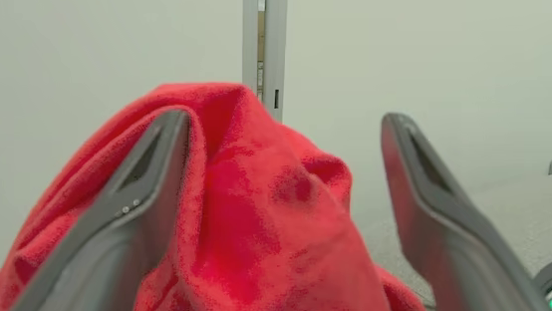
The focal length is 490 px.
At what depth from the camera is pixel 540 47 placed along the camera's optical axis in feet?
4.095

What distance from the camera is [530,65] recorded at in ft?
4.086

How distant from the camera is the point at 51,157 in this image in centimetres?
70.4

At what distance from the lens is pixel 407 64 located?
1.020 m

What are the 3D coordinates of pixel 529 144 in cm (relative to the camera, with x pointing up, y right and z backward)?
(3.2, 68.8, -133.0)

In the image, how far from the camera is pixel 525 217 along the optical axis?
0.693 meters

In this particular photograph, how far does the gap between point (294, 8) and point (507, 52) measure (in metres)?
0.631

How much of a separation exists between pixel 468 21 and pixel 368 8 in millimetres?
302

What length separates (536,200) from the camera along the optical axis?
2.461 feet

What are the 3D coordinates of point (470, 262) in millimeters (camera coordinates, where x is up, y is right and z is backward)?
(-16, 29, -75)

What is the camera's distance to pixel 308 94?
91.0cm

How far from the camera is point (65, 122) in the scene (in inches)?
27.63

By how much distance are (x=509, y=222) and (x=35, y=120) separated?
672 mm

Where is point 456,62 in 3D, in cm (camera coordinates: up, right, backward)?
(21.2, 41.2, -109.7)

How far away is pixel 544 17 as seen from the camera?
4.020ft

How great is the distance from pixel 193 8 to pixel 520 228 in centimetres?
56.8

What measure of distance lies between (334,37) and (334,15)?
0.134ft
